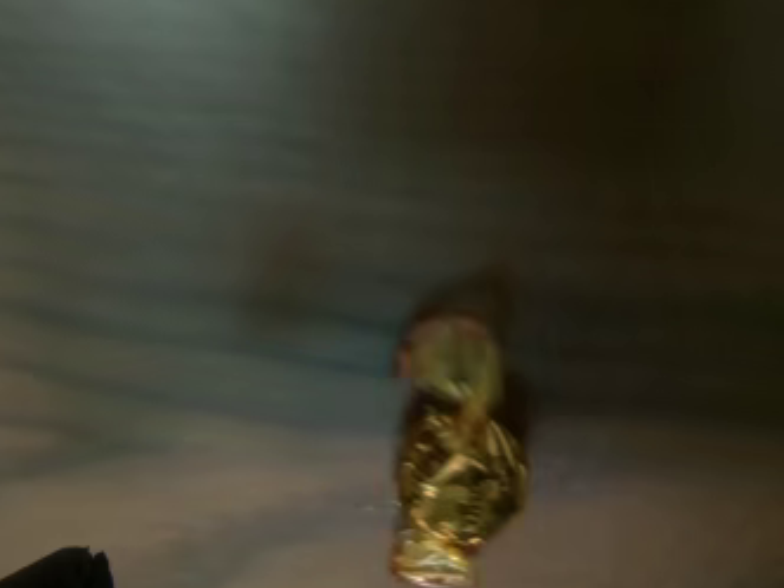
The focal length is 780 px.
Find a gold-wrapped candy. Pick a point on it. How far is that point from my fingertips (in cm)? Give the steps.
Where the fingertips would meet: at (484, 556), depth ≈ 9.9 cm
Gold-wrapped candy: at (464, 466), depth ≈ 12.9 cm
Forward = object depth - fingertip depth = 12.9 - 9.9 = 3.0 cm
Right of the fingertips ≈ -0.3 cm
Down from the fingertips ≈ -0.6 cm
Distance = sqrt(forward^2 + right^2 + down^2) = sqrt(3.0^2 + (-0.3)^2 + (-0.6)^2) = 3.1 cm
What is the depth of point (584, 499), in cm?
14.2
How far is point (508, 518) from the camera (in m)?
0.14
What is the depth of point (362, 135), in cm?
11.5
